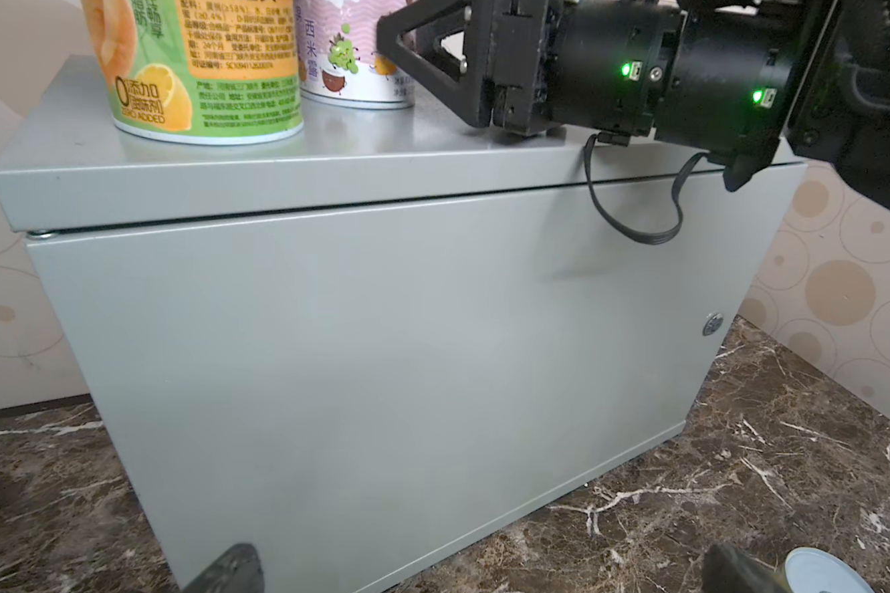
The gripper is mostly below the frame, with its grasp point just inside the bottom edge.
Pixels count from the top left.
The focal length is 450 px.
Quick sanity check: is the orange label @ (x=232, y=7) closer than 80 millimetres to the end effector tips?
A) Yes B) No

B

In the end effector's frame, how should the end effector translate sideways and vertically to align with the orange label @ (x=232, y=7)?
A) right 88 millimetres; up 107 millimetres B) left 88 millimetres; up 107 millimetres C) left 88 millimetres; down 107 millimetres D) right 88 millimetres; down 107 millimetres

B

